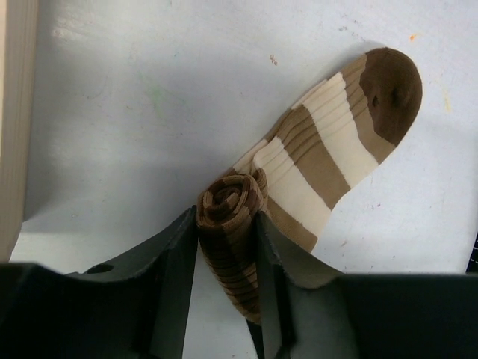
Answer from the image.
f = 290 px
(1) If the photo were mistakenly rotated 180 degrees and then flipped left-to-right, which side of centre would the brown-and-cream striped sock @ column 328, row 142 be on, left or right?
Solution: Right.
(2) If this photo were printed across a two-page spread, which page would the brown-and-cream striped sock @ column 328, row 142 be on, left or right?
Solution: Right.
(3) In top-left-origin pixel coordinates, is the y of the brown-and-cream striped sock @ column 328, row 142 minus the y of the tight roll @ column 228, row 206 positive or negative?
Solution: Negative.
